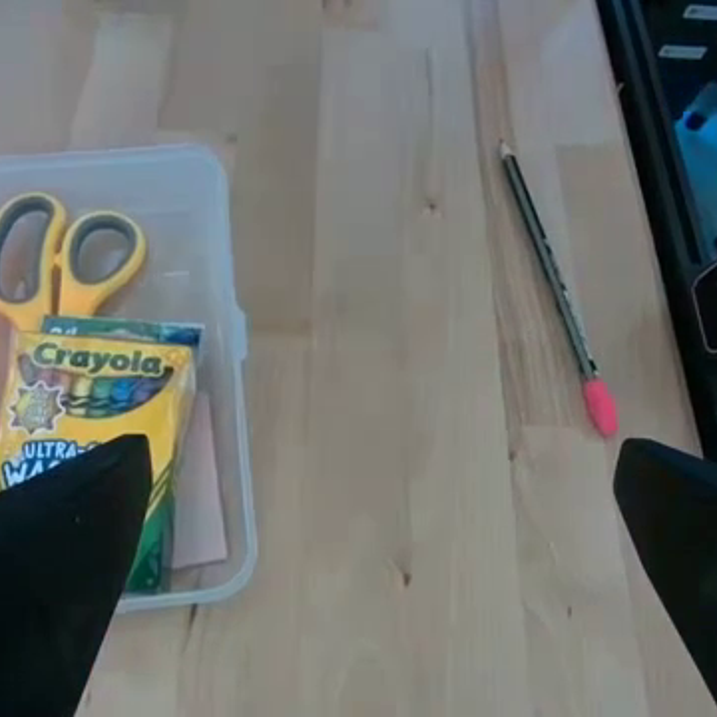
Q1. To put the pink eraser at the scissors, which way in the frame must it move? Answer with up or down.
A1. up

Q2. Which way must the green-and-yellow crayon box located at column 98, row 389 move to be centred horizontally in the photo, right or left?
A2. right

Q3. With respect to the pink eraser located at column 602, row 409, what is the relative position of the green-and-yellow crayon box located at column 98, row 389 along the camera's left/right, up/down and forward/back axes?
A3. left: 22.3 cm / up: 1.1 cm / back: 5.1 cm

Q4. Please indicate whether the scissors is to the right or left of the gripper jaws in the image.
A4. left

